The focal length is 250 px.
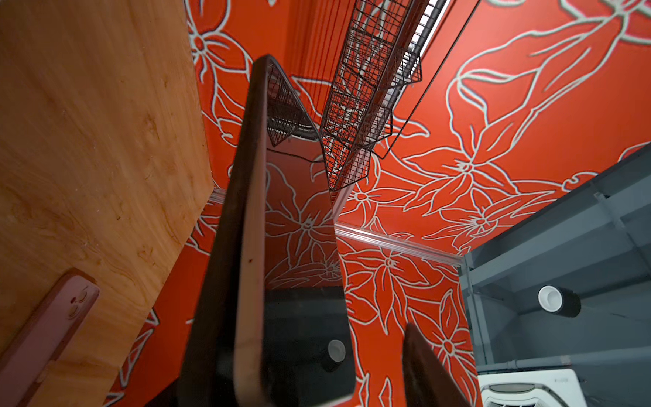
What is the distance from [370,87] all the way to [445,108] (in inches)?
6.50

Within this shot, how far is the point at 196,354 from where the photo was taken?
6.7cm

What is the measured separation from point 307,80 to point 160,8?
9.95 inches

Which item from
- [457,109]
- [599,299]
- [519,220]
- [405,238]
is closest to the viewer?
[457,109]

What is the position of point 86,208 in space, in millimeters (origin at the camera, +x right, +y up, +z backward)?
(-307, -6, -340)

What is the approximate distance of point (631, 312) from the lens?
174.5 cm

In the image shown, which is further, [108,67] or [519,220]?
[519,220]

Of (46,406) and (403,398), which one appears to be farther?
(403,398)

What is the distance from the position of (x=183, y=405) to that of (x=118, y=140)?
40.9cm

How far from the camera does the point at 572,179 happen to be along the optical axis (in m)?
0.58

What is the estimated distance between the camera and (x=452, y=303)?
868 millimetres

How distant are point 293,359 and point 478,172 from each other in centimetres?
67.9

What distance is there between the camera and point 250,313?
0.07m

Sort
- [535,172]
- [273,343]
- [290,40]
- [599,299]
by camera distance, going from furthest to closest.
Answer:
[599,299]
[535,172]
[290,40]
[273,343]

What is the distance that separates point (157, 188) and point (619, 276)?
306.7 cm

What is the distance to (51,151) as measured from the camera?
0.900 ft

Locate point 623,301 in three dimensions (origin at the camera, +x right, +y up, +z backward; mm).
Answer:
(2313, -712, -1809)

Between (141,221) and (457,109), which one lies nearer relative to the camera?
(141,221)

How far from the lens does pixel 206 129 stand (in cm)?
65.8

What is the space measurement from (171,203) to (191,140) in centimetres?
13.6

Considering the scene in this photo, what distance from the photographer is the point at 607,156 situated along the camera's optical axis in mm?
515

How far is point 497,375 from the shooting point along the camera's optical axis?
1.84 m

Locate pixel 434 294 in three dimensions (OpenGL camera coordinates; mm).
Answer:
(391, -302, -871)
